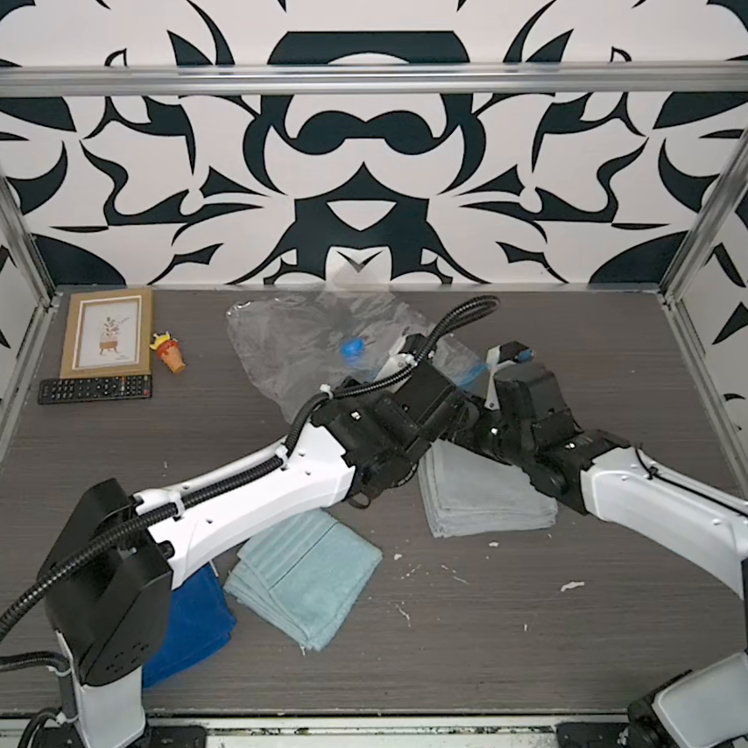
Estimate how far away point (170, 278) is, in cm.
124.9
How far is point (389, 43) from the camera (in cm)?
92.3
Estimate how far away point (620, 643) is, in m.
0.846
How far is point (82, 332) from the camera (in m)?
1.145
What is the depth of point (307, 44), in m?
0.921
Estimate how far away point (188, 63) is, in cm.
93.4
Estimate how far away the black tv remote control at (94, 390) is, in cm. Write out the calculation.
Edge pixels: (35, 393), (153, 386)
Actual size ≈ 18.2 cm
Size in pixels = sqrt((153 - 35)^2 + (393 - 386)^2) = 118 px
Focal length ≈ 660 px
Distance from the camera = focal length * actual size / size in pixels = 660 * 18.2 / 118 = 101.8 cm
